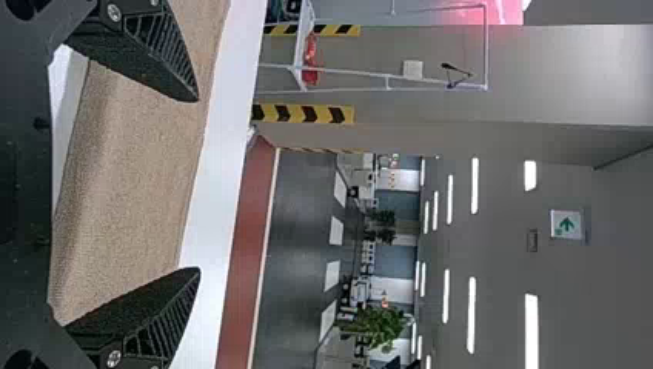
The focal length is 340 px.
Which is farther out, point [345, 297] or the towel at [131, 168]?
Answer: The more distant is point [345, 297].
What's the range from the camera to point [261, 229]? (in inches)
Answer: It's 119.7 inches away.
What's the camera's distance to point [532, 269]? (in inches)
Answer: 142.1 inches.
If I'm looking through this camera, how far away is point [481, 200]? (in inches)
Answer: 225.7 inches.
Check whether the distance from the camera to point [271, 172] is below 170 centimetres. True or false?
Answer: false
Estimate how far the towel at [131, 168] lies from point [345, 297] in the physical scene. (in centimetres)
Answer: Around 916.5 centimetres.
